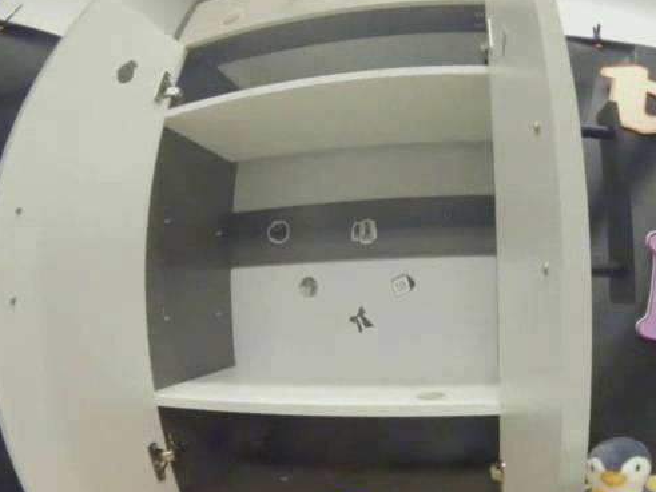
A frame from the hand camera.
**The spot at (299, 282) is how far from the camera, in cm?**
The camera sees the spot at (299, 282) at a depth of 79 cm.

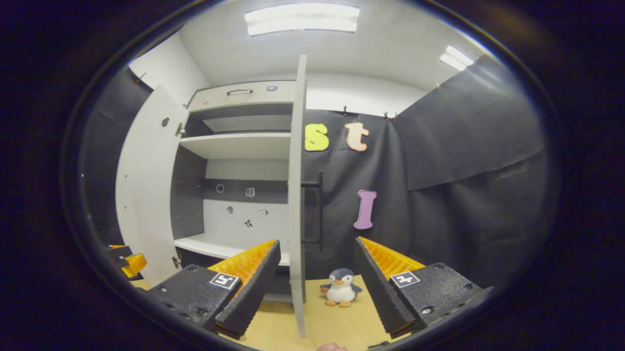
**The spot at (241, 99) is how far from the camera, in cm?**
The camera sees the spot at (241, 99) at a depth of 48 cm.

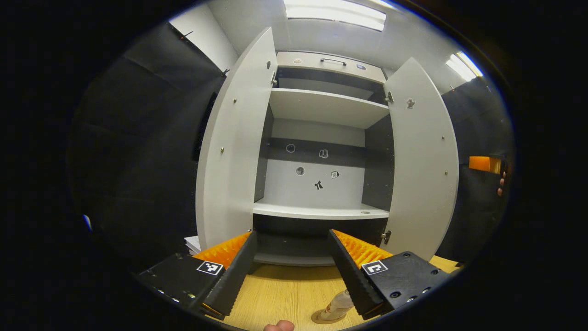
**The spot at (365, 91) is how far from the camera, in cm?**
The camera sees the spot at (365, 91) at a depth of 52 cm.

